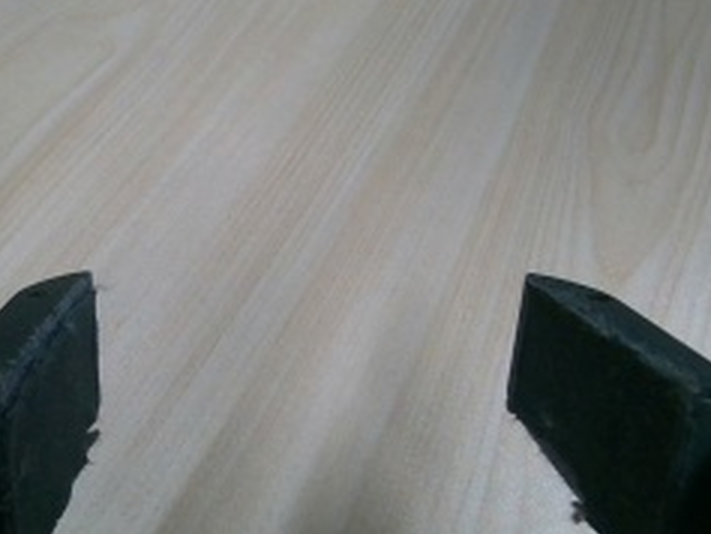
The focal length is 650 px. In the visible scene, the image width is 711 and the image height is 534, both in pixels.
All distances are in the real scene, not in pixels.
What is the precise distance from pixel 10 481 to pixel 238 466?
0.237 ft

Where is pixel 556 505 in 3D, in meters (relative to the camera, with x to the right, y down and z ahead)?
(0.040, 0.049, 0.140)

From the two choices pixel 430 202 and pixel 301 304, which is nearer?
pixel 301 304

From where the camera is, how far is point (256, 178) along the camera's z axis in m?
0.180

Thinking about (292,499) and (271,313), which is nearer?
(292,499)

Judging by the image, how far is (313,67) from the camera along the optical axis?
8.33 inches

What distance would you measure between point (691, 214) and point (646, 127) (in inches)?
1.35

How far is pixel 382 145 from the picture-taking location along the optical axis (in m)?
0.195

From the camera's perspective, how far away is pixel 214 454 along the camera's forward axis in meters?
0.134

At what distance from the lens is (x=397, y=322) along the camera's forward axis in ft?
0.524

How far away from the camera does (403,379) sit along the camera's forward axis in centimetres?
15.1

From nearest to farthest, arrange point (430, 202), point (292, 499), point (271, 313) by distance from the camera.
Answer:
point (292, 499)
point (271, 313)
point (430, 202)

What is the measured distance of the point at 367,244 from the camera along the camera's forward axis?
0.566 ft

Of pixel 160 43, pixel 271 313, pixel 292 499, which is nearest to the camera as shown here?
pixel 292 499

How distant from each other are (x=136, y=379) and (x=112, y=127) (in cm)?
8.3

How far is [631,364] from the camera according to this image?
0.269 feet

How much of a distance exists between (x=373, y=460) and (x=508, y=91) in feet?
0.432

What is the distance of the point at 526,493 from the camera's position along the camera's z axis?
0.141 m

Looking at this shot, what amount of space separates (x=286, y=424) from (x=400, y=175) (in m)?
0.082

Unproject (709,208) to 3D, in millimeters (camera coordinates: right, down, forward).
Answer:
(97, -16, 199)

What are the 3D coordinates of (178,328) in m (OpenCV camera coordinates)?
(-0.042, 0.014, 0.149)

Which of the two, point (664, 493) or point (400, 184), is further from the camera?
point (400, 184)

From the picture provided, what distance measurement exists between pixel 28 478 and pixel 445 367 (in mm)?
104
